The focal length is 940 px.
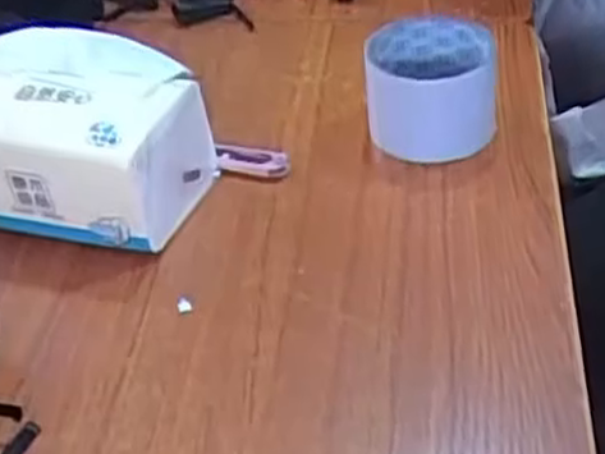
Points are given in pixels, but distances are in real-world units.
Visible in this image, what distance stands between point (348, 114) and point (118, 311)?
0.727ft

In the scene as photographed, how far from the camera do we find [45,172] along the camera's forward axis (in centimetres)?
53.0

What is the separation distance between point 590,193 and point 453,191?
8.50 inches

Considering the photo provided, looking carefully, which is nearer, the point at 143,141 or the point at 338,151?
the point at 143,141

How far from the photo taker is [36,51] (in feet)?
1.85

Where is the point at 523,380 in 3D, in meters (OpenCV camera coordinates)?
(0.108, 0.075, 0.452)

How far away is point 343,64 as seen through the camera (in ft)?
2.26

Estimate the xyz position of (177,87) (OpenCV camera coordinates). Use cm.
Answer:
(-7.0, -7.9, 55.0)

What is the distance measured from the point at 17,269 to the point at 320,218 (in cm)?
17.1

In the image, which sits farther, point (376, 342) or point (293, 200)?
point (293, 200)

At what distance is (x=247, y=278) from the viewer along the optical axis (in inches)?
20.70

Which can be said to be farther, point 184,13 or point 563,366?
point 184,13

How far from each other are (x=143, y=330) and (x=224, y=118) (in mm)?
199

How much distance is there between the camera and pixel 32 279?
54.9 cm

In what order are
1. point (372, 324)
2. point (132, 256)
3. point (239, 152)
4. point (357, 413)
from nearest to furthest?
point (357, 413), point (372, 324), point (132, 256), point (239, 152)

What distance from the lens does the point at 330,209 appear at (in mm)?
568

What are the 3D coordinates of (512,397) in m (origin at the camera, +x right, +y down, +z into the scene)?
(0.101, 0.082, 0.446)

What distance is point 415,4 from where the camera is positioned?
802 mm

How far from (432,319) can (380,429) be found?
7.6 cm

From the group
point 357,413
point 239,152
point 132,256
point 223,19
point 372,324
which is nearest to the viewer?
point 357,413

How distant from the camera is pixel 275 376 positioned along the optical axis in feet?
1.54

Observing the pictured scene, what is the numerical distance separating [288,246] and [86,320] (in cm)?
11.4

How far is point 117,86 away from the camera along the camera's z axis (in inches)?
21.08
